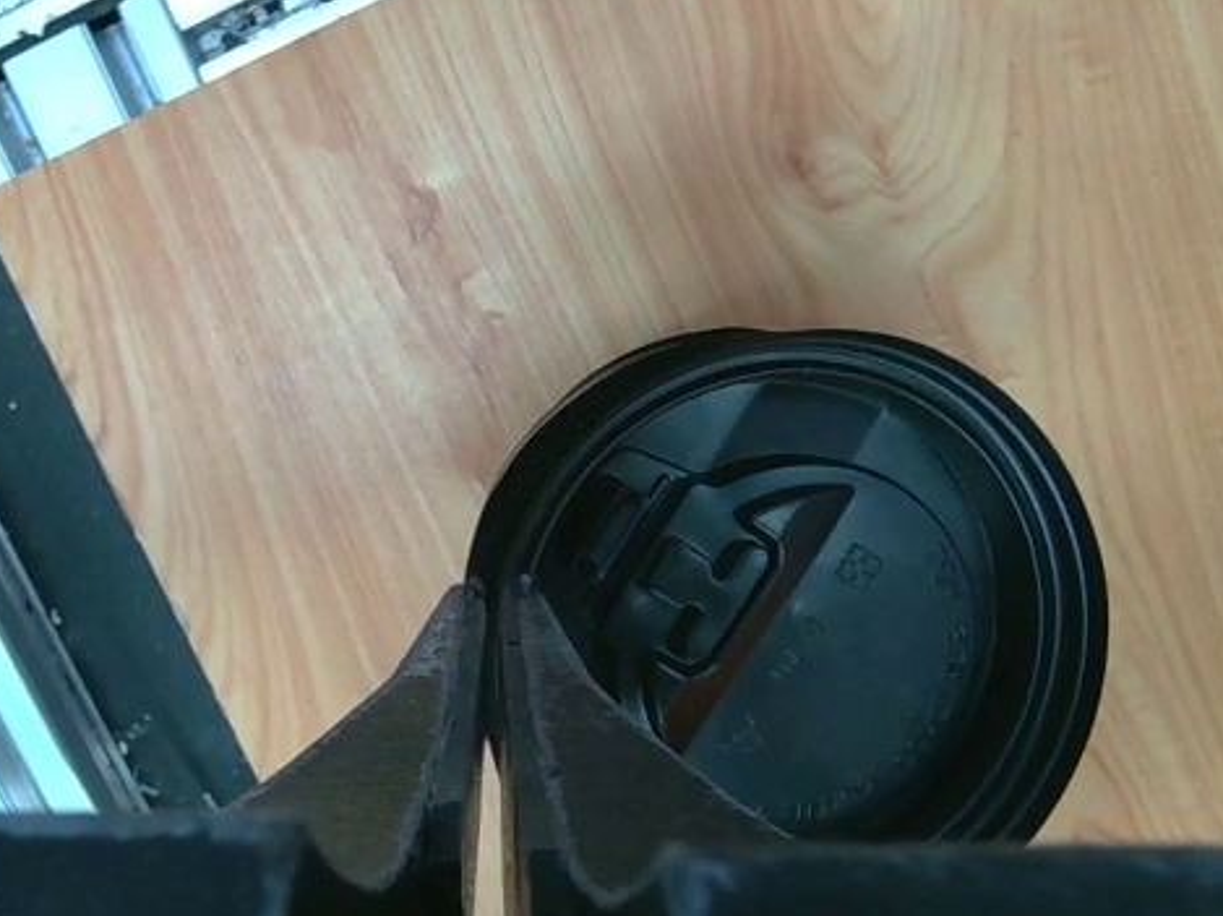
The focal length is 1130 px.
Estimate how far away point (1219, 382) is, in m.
0.228
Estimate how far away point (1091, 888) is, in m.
0.033
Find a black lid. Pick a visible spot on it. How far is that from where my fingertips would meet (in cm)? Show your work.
Where the fingertips would meet: at (492, 613), depth ~ 14.9 cm
Black lid: at (786, 510), depth ~ 16.3 cm
Forward = object depth - fingertip depth = 16.3 - 14.9 = 1.4 cm
Right of the fingertips ~ 4.2 cm
Down from the fingertips ~ -1.3 cm
Distance = sqrt(forward**2 + right**2 + down**2) = sqrt(1.4**2 + 4.2**2 + (-1.3)**2) = 4.6 cm
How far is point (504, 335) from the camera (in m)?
0.235
